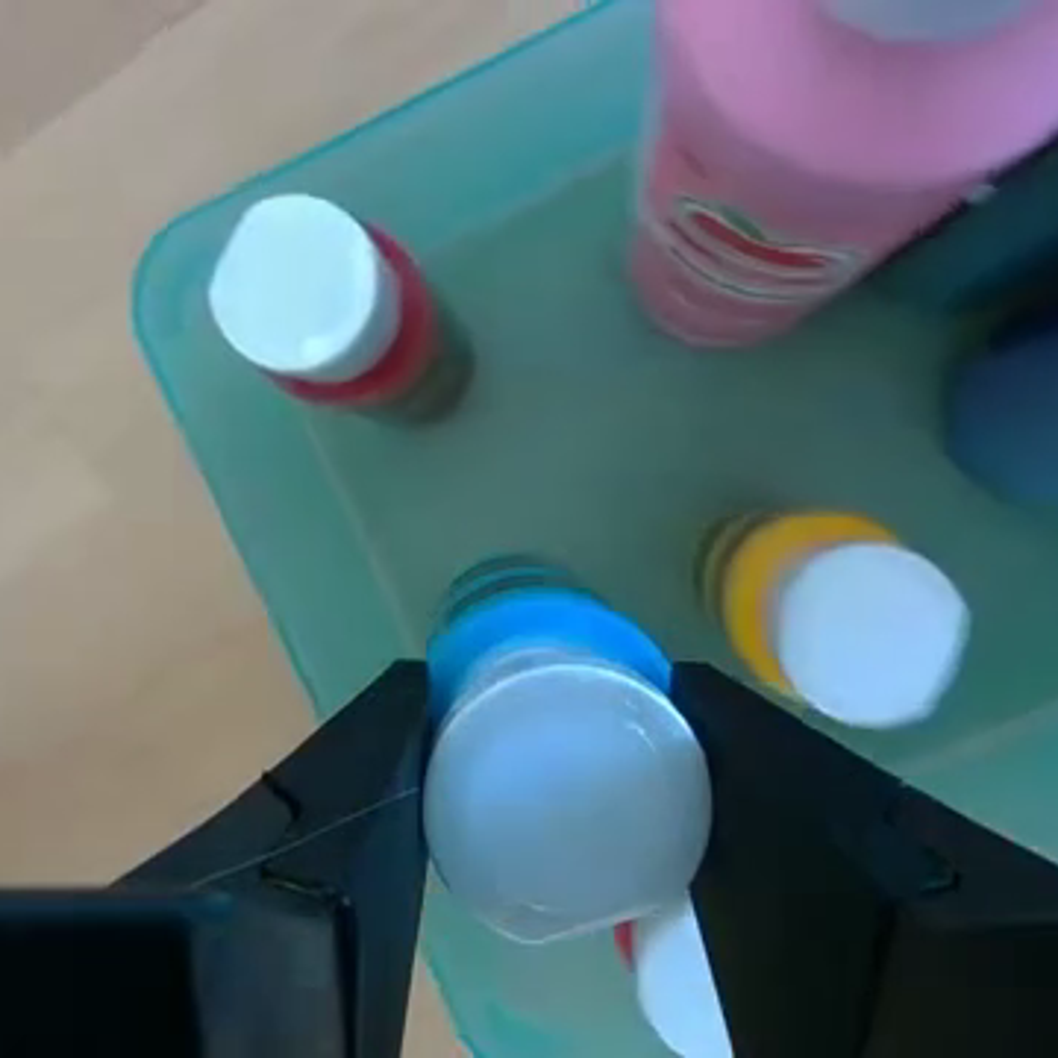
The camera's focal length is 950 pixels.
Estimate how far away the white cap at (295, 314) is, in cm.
14.6
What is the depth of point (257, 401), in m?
0.250
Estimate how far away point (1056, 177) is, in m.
0.141
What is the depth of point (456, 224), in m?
0.241
